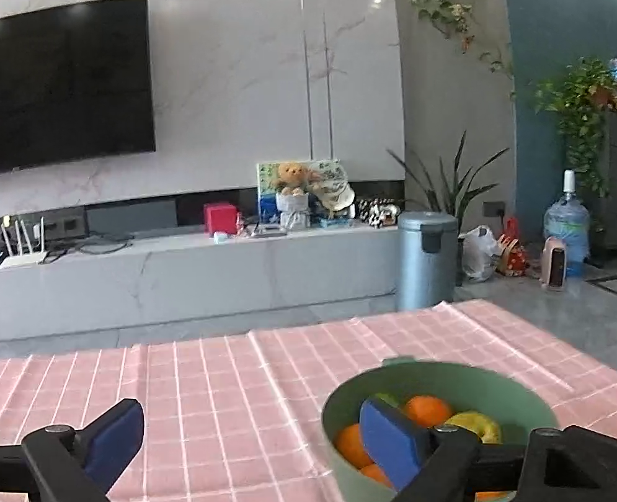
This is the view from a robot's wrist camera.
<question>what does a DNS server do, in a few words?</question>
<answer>Translates domain names to IP addresses</answer>
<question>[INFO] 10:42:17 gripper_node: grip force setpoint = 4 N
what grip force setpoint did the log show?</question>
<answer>The grip force setpoint was 4 N.</answer>
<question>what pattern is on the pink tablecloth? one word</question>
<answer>Grid</answer>
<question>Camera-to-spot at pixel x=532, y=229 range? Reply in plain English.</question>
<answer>It's about 2.56 m away.</answer>
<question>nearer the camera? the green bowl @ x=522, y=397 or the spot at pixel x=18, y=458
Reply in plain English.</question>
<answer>I'd say the spot at pixel x=18, y=458.</answer>
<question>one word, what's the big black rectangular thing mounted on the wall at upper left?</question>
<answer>TV</answer>
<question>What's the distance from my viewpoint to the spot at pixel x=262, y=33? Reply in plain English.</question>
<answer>The camera is 1.91 m from the spot at pixel x=262, y=33.</answer>
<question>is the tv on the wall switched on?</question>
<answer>No, its screen is dark.</answer>
